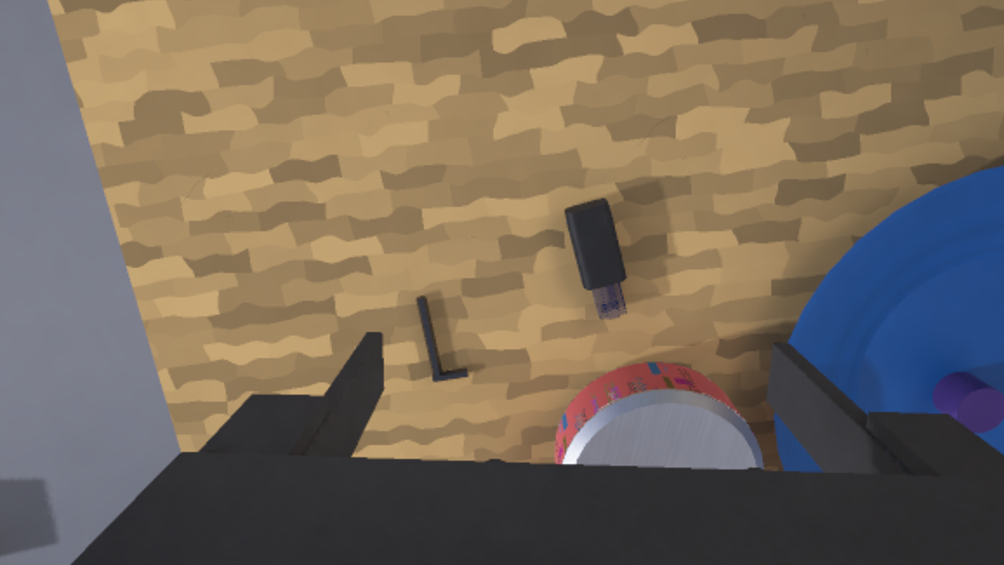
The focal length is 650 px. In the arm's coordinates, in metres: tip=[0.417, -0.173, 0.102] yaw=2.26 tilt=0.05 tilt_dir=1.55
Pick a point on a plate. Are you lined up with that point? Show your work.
Plate: pixel (949, 310)
Where the gripper would land: (545, 251)
Error right in the picture ≈ 0.174 m
Error up in the picture ≈ -0.022 m
Picture right, in the arm's axes = (cos(yaw), sin(yaw)) = (cos(2.26), sin(2.26)) = (-0.636, 0.772)
Picture up, in the arm's axes = (-sin(yaw), cos(yaw)) = (-0.772, -0.636)
Move = error right * picture right + error up * picture up = 0.174 * (-0.636, 0.772) + (-0.022) * (-0.772, -0.636) = (-0.094, 0.148) m
Goal = tip + move = (0.417, -0.173) + (-0.094, 0.148) = (0.323, -0.025) m
Distance to move = sqrt((-0.094)^2 + 0.148^2) = 0.175 m
Lined up (within 0.02 m)? 0.175 >= 0.02, so no
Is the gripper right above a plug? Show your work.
Plug: pixel (598, 254)
Where the gripper would land: (545, 251)
Error right in the picture ≈ 0.020 m
Error up in the picture ≈ 0.003 m
Picture right, in the arm's axes = (cos(yaw), sin(yaw)) = (cos(2.26), sin(2.26)) = (-0.636, 0.772)
Picture up, in the arm's axes = (-sin(yaw), cos(yaw)) = (-0.772, -0.636)
Move = error right * picture right + error up * picture up = 0.020 * (-0.636, 0.772) + 0.003 * (-0.772, -0.636) = (-0.015, 0.014) m
Goal = tip + move = (0.417, -0.173) + (-0.015, 0.014) = (0.402, -0.159) m
Distance to move = sqrt((-0.015)^2 + 0.014^2) = 0.021 m
Lined up (within 0.02 m)? 0.021 >= 0.02, so no
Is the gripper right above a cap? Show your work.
Cap: pixel (970, 402)
Where the gripper would land: (545, 251)
Error right in the picture ≈ 0.179 m
Error up in the picture ≈ -0.057 m
Picture right, in the arm's axes = (cos(yaw), sin(yaw)) = (cos(2.26), sin(2.26)) = (-0.636, 0.772)
Picture up, in the arm's axes = (-sin(yaw), cos(yaw)) = (-0.772, -0.636)
Move = error right * picture right + error up * picture up = 0.179 * (-0.636, 0.772) + (-0.057) * (-0.772, -0.636) = (-0.070, 0.174) m
Goal = tip + move = (0.417, -0.173) + (-0.070, 0.174) = (0.347, 0.001) m
Distance to move = sqrt((-0.070)^2 + 0.174^2) = 0.188 m
Lined up (within 0.02 m)? 0.188 >= 0.02, so no
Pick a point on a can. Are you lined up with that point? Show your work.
Can: pixel (655, 421)
Where the gripper would land: (545, 251)
Error right in the picture ≈ 0.043 m
Error up in the picture ≈ -0.059 m
Picture right, in the arm's axes = (cos(yaw), sin(yaw)) = (cos(2.26), sin(2.26)) = (-0.636, 0.772)
Picture up, in the arm's axes = (-sin(yaw), cos(yaw)) = (-0.772, -0.636)
Move = error right * picture right + error up * picture up = 0.043 * (-0.636, 0.772) + (-0.059) * (-0.772, -0.636) = (0.018, 0.071) m
Goal = tip + move = (0.417, -0.173) + (0.018, 0.071) = (0.435, -0.102) m
Distance to move = sqrt(0.018^2 + 0.071^2) = 0.073 m
Lined up (within 0.02 m)? 0.073 >= 0.02, so no
